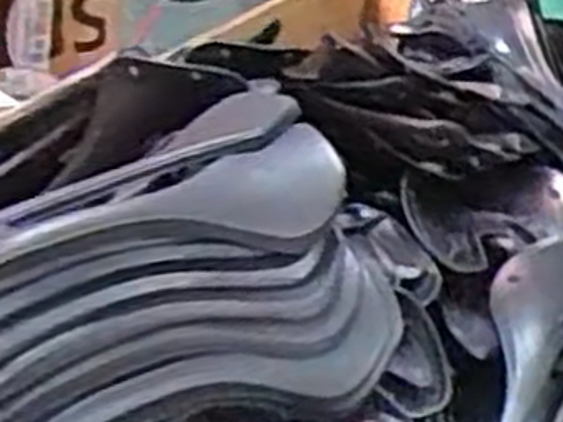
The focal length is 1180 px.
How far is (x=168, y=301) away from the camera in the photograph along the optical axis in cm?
59.9

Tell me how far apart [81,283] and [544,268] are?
368mm

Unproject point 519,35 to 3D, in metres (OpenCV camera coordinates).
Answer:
(0.207, -0.152, 1.009)

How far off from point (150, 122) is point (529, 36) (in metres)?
0.404

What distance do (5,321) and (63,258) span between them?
40 millimetres

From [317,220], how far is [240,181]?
0.046 m

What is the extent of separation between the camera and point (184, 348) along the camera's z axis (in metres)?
0.603

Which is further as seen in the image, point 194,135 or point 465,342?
point 465,342

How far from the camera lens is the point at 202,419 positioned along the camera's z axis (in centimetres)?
66.3

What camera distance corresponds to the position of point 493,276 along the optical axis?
81.4 centimetres

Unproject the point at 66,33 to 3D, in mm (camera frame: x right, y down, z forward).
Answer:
(-267, -221, 1461)

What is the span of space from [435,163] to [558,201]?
0.095 m

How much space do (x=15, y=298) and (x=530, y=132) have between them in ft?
1.676

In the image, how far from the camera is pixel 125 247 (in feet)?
1.926

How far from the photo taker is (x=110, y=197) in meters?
0.586

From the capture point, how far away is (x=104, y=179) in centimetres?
59.6

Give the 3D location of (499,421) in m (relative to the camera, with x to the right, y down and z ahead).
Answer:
(0.138, 0.132, 0.749)

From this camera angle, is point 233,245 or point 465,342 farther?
point 465,342

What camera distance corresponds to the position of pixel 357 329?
639mm

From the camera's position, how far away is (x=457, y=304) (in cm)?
81.0

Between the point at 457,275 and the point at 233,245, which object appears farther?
the point at 457,275
